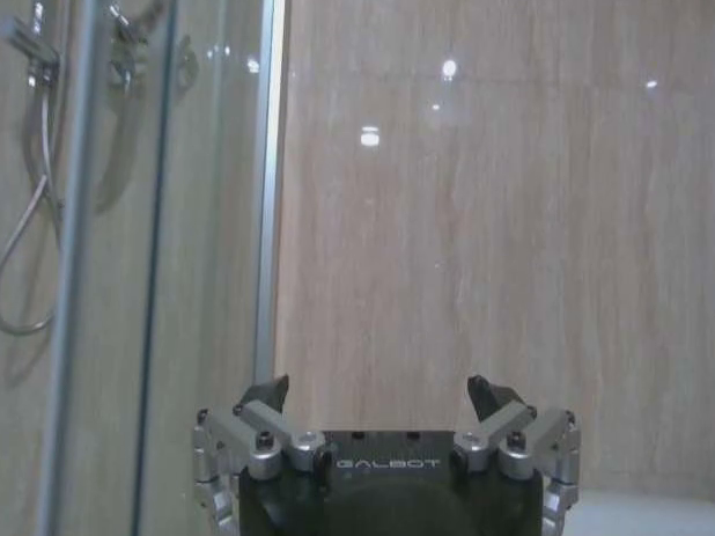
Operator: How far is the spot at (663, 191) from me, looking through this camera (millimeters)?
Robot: That's 728 mm.
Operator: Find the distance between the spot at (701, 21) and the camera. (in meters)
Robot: Somewhere near 0.762 m.
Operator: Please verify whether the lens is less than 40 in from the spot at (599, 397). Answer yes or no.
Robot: yes
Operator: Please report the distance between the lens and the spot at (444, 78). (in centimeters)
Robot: I'd say 78.3 cm.
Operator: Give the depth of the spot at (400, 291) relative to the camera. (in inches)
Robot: The depth is 28.9 in.
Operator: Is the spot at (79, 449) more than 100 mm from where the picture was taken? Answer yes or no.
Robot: yes
